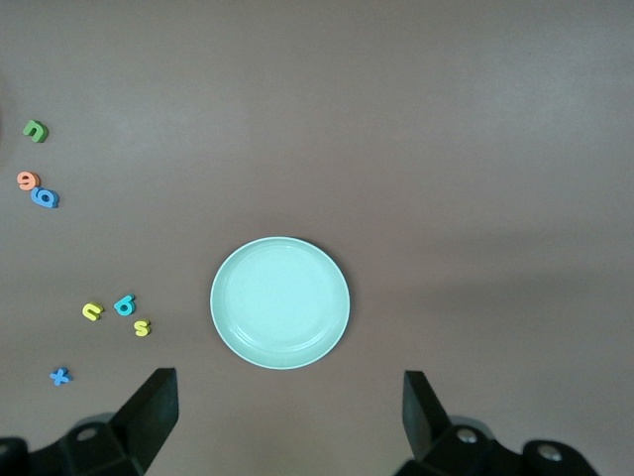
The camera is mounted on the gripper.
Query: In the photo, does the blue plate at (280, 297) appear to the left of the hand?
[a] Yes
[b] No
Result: a
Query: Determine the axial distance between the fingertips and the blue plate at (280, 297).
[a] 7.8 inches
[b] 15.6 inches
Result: b
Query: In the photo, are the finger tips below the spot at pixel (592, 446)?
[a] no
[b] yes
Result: a
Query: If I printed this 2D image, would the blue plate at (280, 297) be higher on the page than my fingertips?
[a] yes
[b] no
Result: a
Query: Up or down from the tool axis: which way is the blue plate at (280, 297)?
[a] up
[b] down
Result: b
